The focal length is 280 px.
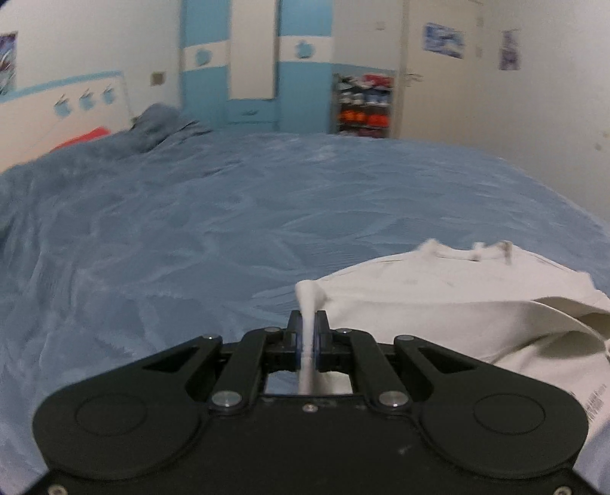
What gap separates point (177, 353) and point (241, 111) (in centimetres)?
209.7

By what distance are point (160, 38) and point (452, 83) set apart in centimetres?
233.1

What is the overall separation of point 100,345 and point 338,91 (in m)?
2.276

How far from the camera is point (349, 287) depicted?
0.313 meters

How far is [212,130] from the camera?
3.714 ft

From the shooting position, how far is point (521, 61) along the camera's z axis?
4.162ft

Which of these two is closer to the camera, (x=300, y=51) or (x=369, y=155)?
(x=369, y=155)

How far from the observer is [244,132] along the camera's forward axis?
1138mm

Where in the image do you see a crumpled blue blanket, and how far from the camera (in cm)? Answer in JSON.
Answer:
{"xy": [164, 126], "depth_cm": 97.3}

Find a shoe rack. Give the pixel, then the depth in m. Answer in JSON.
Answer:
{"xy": [364, 107], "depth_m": 2.081}

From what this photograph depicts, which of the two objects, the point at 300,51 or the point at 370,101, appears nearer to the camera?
the point at 300,51

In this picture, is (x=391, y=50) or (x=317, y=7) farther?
(x=391, y=50)

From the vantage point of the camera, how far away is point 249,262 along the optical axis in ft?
1.359

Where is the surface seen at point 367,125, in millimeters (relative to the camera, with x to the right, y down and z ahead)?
(460, -987, 2158)

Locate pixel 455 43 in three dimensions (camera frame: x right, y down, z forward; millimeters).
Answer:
(1234, -1740, 1734)

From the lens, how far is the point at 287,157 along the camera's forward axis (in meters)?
0.853

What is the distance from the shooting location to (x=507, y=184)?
700 millimetres

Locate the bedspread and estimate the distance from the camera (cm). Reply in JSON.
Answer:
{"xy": [191, 229], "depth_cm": 48.4}

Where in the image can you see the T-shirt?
[439,297]

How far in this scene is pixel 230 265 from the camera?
0.405m

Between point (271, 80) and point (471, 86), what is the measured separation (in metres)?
1.721
